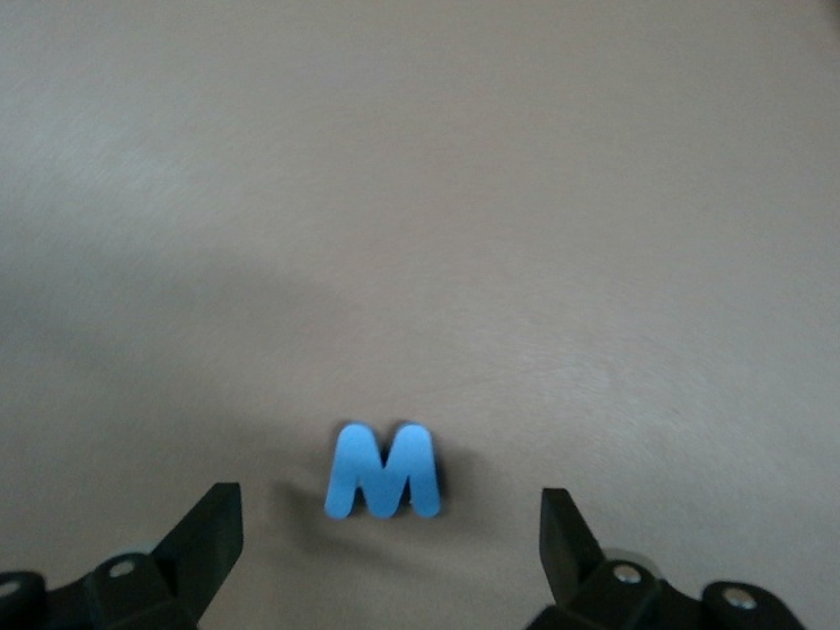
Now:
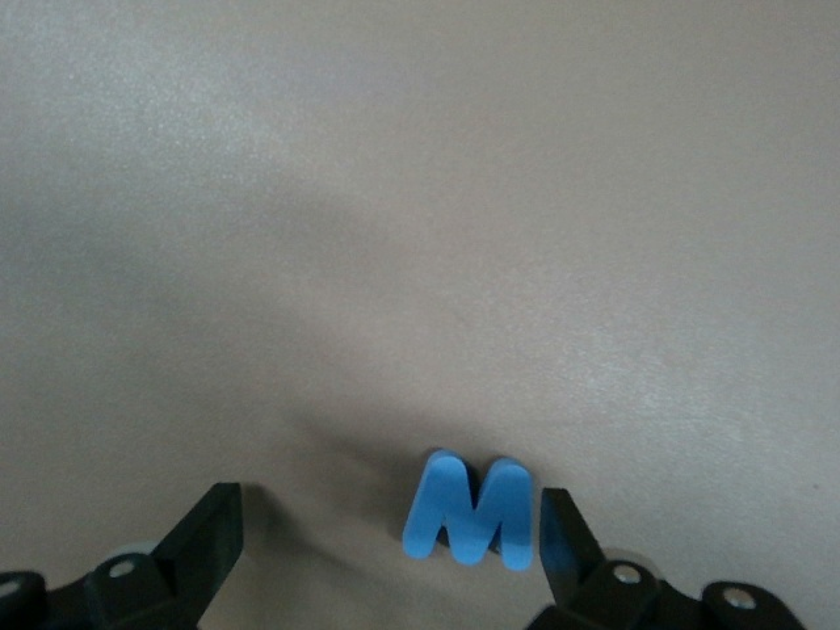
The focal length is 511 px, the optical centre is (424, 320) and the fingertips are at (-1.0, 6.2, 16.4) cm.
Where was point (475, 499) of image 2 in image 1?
[383, 460]
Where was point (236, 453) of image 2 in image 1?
[171, 449]
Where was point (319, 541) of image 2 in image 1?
[255, 516]
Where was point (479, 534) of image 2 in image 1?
[391, 490]
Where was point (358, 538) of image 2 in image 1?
[288, 509]
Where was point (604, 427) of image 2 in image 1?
[490, 384]
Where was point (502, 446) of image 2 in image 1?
[402, 412]
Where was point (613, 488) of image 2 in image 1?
[506, 437]
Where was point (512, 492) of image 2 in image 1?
[415, 450]
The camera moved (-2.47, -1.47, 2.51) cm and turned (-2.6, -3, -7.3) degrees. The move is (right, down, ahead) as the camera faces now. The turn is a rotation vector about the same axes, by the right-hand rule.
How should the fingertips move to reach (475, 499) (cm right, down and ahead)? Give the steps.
Match in image 1: (383, 460)
Lens distortion: small
With the camera's turn undone = (383, 460) rotated by (2.6, 3, 7.3) degrees = (394, 430)
Disparity in x = 394 - 475 = -81 px
Pixels from centre = 394 - 424 = -30 px
Depth = (focal length × move right - pixels from centre × move ahead) / disparity = (511 × (-2.47) - (-30) × 2.51) / (-81) = (-1262.17 - (-75.3)) / (-81) = -1186.87 / (-81) = 14.7 cm
Right of the camera = (x - centre x) × depth / focal length = (475 - 424) × 14.7 / 511 = 1.5 cm
Down from the camera = (y - centre y) × depth / focal length = (499 - 320) × 14.7 / 511 = 5.1 cm
Offset = (right, down, depth) - fingertips = (1.5, 5.1, 14.7) - (-1.0, 6.2, 16.4) = (2.5, -1.1, -1.7) cm
Would closing now pinch that exact spot? maybe
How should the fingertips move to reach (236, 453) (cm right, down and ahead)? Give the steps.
Match in image 1: (171, 449)
Lens distortion: small
With the camera's turn undone = (171, 449) rotated by (2.6, 3, 7.3) degrees = (193, 392)
Disparity in y = 392 - 453 = -61 px
Pixels from centre = 392 - 320 = 72 px
Depth = (focal length × move down - pixels from centre × move ahead) / disparity = (511 × (-1.47) - 72 × 2.51) / (-61) = (-751.17 - 180.72) / (-61) = -931.89 / (-61) = 15.3 cm
Right of the camera = (x - centre x) × depth / focal length = (236 - 424) × 15.3 / 511 = -5.6 cm
Down from the camera = (y - centre y) × depth / focal length = (453 - 320) × 15.3 / 511 = 4.0 cm
Offset = (right, down, depth) - fingertips = (-5.6, 4.0, 15.3) - (-1.0, 6.2, 16.4) = (-4.6, -2.2, -1.1) cm
Would closing now pinch that exact spot? no
